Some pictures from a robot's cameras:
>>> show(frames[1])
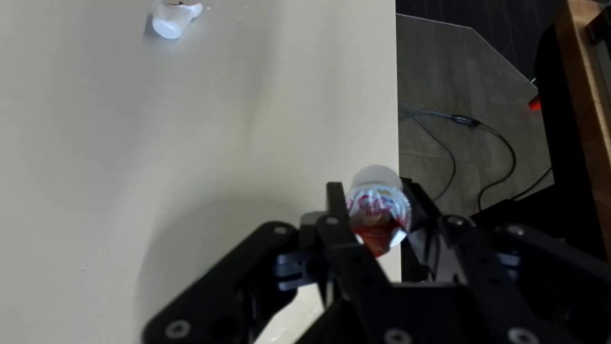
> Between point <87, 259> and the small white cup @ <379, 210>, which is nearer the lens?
small white cup @ <379, 210>
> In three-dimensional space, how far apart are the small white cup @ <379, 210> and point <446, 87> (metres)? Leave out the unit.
1.553
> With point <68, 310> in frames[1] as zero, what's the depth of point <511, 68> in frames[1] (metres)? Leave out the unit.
1.399
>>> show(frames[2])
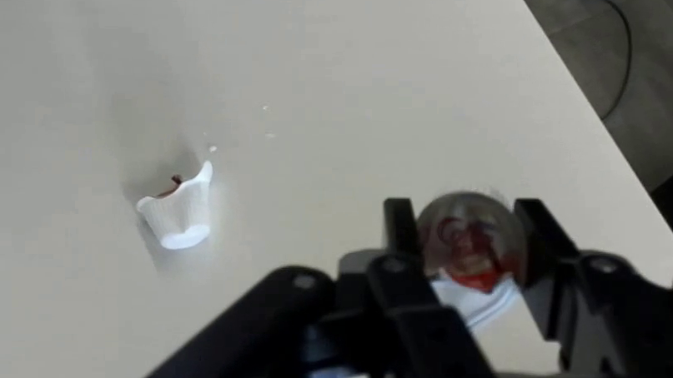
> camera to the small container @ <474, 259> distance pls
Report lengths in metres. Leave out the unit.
0.155
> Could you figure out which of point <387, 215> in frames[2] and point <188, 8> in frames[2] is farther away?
point <188, 8> in frames[2]
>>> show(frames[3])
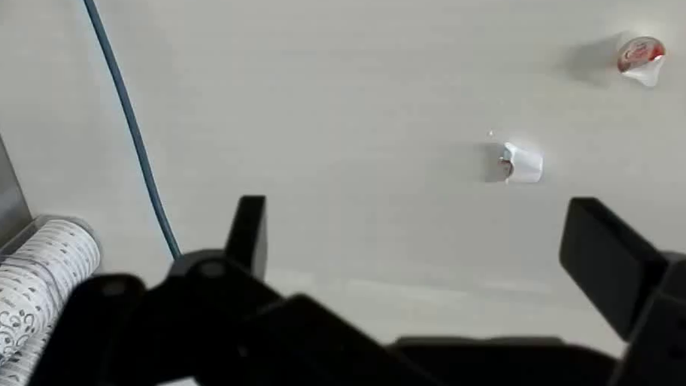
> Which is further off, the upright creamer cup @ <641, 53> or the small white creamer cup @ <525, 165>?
small white creamer cup
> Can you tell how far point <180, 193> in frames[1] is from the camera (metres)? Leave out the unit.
0.295
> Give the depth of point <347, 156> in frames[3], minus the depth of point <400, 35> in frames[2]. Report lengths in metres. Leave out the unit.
0.222
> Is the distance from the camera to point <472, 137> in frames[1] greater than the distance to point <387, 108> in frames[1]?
Yes.
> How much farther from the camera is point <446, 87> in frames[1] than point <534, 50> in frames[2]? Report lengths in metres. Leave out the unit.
1.180
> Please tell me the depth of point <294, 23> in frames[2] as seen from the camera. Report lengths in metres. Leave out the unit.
0.382
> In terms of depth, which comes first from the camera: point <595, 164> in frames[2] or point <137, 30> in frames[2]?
point <595, 164> in frames[2]
